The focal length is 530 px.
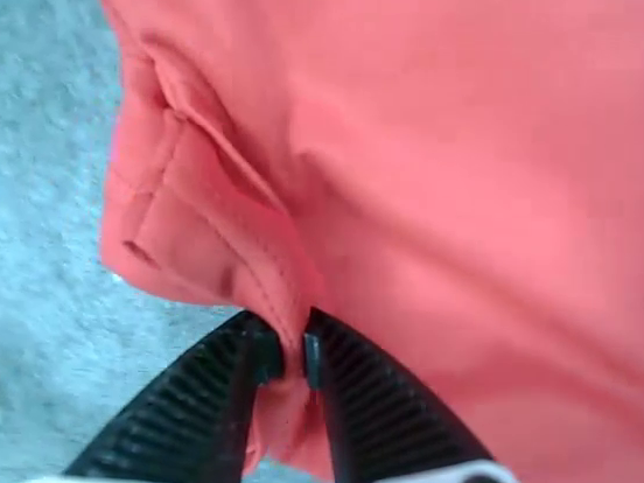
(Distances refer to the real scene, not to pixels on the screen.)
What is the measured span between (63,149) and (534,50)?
129 mm

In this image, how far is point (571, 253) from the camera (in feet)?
0.430

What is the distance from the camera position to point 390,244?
0.142m

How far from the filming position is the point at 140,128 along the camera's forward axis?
0.131 metres

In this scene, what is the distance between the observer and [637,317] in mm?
135

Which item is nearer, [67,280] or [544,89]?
[544,89]

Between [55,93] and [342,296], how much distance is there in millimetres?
98

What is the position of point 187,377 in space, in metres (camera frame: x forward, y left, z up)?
(0.103, 0.026, -0.026)

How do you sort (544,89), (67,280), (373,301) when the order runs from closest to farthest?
1. (544,89)
2. (373,301)
3. (67,280)

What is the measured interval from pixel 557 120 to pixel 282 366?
0.085m

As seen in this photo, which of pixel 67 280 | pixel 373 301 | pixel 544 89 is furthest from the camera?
pixel 67 280

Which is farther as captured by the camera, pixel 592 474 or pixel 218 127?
pixel 592 474

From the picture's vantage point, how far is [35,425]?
0.236 m

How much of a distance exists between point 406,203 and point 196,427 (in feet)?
0.239

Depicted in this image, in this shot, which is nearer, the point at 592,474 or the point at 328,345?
the point at 328,345

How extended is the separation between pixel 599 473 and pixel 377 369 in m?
0.100

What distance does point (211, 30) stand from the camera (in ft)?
0.397

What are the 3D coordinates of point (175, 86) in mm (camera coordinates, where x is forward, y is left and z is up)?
(126, 35, 37)

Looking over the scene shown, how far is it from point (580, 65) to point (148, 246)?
10.6 cm

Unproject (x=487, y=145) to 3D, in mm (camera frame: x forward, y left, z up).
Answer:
(124, -38, 22)

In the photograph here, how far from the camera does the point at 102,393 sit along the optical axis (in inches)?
8.41

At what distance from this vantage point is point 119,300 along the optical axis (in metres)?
0.185

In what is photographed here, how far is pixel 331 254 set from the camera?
0.484 feet
